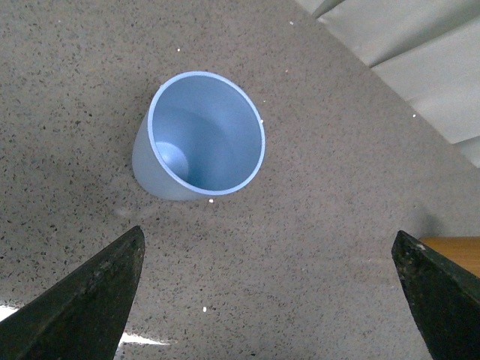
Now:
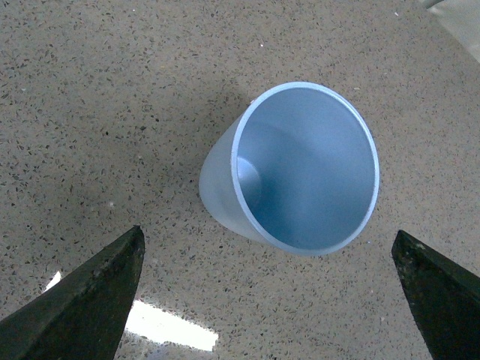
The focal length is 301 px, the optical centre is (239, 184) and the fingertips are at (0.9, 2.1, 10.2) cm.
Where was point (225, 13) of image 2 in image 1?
[143, 23]
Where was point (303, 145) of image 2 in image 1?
[213, 125]
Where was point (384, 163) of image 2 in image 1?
[292, 142]
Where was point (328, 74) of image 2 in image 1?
[238, 72]
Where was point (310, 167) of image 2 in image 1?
[220, 144]
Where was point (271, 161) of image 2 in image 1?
[191, 142]
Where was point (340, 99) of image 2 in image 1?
[230, 83]
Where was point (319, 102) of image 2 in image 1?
[215, 89]
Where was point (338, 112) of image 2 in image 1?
[230, 94]
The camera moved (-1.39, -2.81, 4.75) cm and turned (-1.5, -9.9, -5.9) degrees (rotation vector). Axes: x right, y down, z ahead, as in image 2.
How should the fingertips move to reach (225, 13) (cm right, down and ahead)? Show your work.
Same point in image 1: (143, 23)
Lens distortion: small, but the shift is too small to rely on once the turn is undone
Estimated depth ≈ 24.4 cm
Right of the camera ≈ -1.2 cm
Down from the camera ≈ -14.1 cm
Offset = (right, down, depth) - fingertips = (-1.2, -14.1, 24.4) - (0.9, 2.1, 10.2) = (-2.1, -16.2, 14.2) cm
If I closed now, would that point be between the fingertips? no
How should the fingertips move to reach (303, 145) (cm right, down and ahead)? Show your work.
Same point in image 1: (213, 125)
Lens distortion: small
Corrected for the turn = (213, 125) rotated by (1.5, 9.9, 5.9) degrees = (272, 117)
Disparity in x = 272 - 303 = -31 px
Pixels from centre = 272 - 239 = 33 px
Depth = (focal length * move right - pixels from centre * move ahead) / disparity = (301 * (-1.39) - 33 * 4.75) / (-31) = (-418.39 - 156.75) / (-31) = -575.14 / (-31) = 18.6 cm
Right of the camera = (x - centre x) * depth / focal length = (303 - 239) * 18.6 / 301 = 4.0 cm
Down from the camera = (y - centre y) * depth / focal length = (145 - 184) * 18.6 / 301 = -2.4 cm
Offset = (right, down, depth) - fingertips = (4.0, -2.4, 18.6) - (0.9, 2.1, 10.2) = (3.1, -4.5, 8.4) cm
If I closed now, would that point be between the fingertips? no
